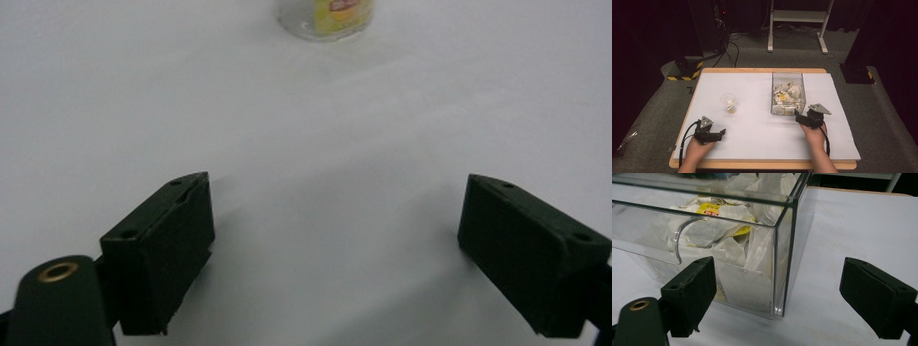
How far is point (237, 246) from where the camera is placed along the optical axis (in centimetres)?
10.4

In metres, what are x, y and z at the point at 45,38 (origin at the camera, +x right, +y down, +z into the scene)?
(-0.129, -0.067, 0.154)

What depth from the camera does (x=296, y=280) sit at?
9.9 cm

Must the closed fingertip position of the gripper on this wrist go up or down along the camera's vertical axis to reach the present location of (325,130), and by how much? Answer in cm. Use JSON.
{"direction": "up", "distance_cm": 2.5}

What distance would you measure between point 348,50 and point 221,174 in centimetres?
8.5

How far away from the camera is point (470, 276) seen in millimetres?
99

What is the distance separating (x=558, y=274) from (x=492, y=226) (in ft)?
0.060

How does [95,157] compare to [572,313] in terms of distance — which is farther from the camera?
[95,157]

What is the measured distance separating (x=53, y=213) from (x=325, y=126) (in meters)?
0.105

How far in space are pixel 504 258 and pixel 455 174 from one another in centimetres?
4.7

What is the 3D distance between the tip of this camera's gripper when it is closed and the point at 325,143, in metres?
0.022

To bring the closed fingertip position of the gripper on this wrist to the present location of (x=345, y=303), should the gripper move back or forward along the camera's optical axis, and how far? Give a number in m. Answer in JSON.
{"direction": "back", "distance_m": 0.018}

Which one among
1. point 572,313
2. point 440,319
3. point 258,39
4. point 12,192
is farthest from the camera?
point 258,39

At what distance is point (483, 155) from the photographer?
0.121 metres

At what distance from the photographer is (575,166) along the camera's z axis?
11.8cm

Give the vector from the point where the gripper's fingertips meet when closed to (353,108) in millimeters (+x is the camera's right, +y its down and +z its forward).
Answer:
(10, -35, 18)

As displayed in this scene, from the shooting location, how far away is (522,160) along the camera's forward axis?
0.120 m

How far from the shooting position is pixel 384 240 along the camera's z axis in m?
0.105

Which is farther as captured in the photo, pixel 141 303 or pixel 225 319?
pixel 225 319

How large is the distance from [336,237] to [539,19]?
0.157 meters

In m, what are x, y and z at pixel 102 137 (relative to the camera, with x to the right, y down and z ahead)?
(-0.082, -0.014, 0.125)

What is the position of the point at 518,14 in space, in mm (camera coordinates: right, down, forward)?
(110, -83, 161)

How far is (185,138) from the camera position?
4.91 inches

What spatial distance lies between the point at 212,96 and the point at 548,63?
0.153 metres

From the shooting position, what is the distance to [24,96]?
0.446ft

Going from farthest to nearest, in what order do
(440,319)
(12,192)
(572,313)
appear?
1. (12,192)
2. (440,319)
3. (572,313)

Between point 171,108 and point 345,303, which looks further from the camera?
point 171,108
